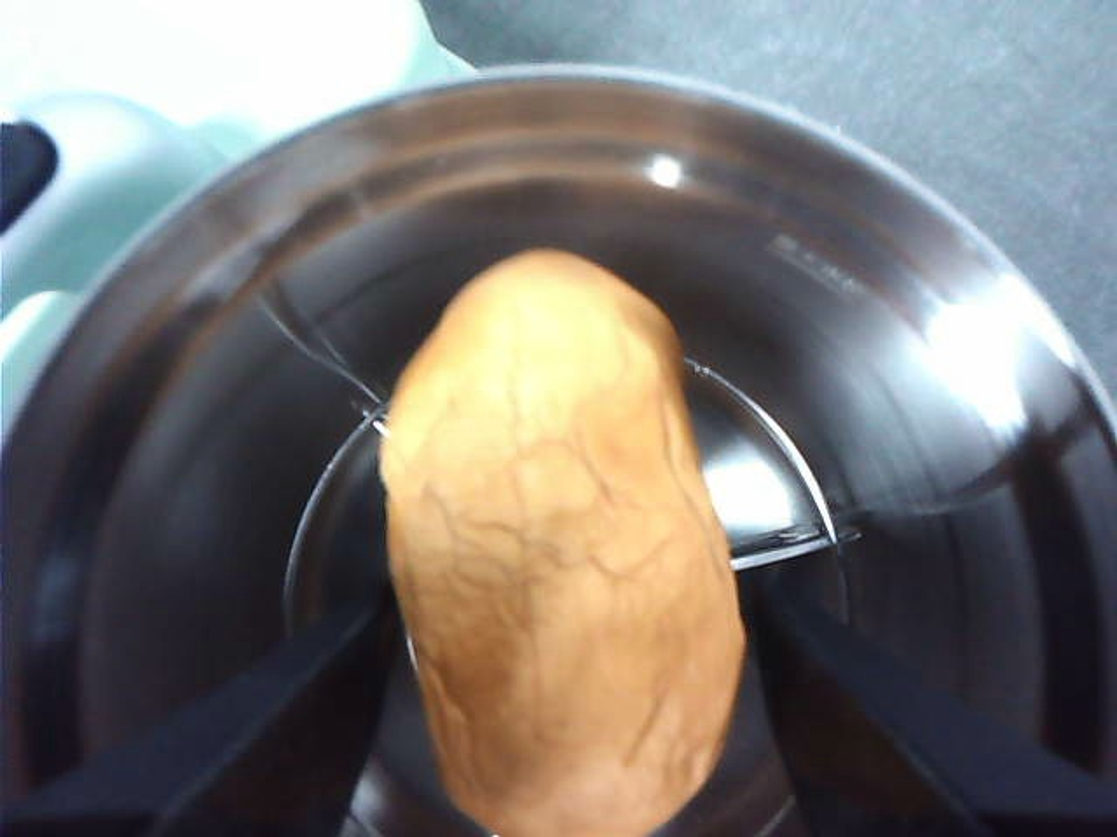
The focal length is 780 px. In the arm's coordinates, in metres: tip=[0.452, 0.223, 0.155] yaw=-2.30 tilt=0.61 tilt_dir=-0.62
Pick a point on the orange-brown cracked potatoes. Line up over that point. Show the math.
Orange-brown cracked potatoes: at (550, 506)
Going straight down, the gripper lands at: (578, 604)
Error right in the image ≈ -0.001 m
Error up in the image ≈ 0.012 m
Image right, in the arm's axes = (cos(yaw), sin(yaw)) = (cos(-2.30), sin(-2.30)) = (-0.666, -0.746)
Image up, in the arm's axes = (-sin(yaw), cos(yaw)) = (0.746, -0.666)
Move = error right × image right + error up × image up = -0.001 × (-0.666, -0.746) + 0.012 × (0.746, -0.666) = (0.010, -0.007) m
Target = tip + move = (0.452, 0.223) + (0.010, -0.007) = (0.462, 0.216) m
Length of the move = √(0.010² + (-0.007)²) = 0.012 m
Lined up to begin with (within 0.02 m)? 0.012 < 0.02, so yes
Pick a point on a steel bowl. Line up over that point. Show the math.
Steel bowl: at (908, 438)
Going straight down, the gripper lands at: (578, 604)
Error right in the image ≈ 0.052 m
Error up in the image ≈ 0.026 m
Image right, in the arm's axes = (cos(yaw), sin(yaw)) = (cos(-2.30), sin(-2.30)) = (-0.666, -0.746)
Image up, in the arm's axes = (-sin(yaw), cos(yaw)) = (0.746, -0.666)
Move = error right × image right + error up × image up = 0.052 × (-0.666, -0.746) + 0.026 × (0.746, -0.666) = (-0.015, -0.056) m
Target = tip + move = (0.452, 0.223) + (-0.015, -0.056) = (0.437, 0.167) m
Length of the move = √((-0.015)² + (-0.056)²) = 0.058 m
Lined up to begin with (within 0.02 m)? 0.058 ≥ 0.02, so no
